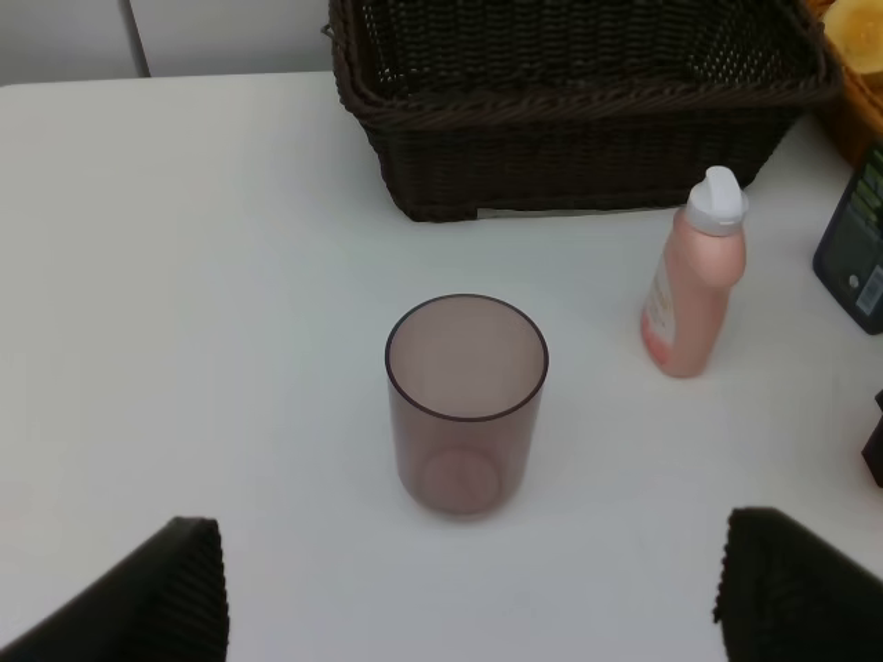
Is a gripper opening of 7 centimetres too small to fit around the pink bottle? Answer yes or no.

no

Across the image, toward the dark basket at pixel (491, 104), which way does the pink bottle need to go? Left or right?

left

Express, in the camera's frame, the shift needed to bring the pink bottle at pixel (704, 255) to the location of the mauve cup at pixel (467, 357): left/right, up/down, forward/back.

left: 12 centimetres, then down: 5 centimetres, then back: 1 centimetre

Quick check: is the mauve cup too wide for fingers that open to 9.2 centimetres? Answer yes or no.

no

Is the dark basket at pixel (491, 104) down or up from the pink bottle as it appears in the image?

up

